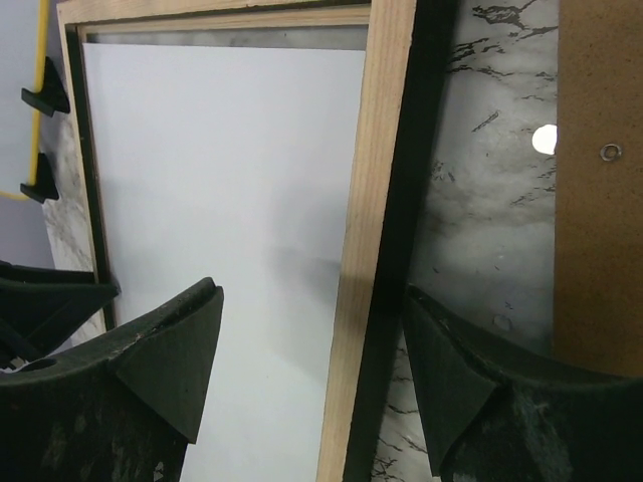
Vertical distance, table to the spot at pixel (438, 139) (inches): 0
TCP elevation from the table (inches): 1
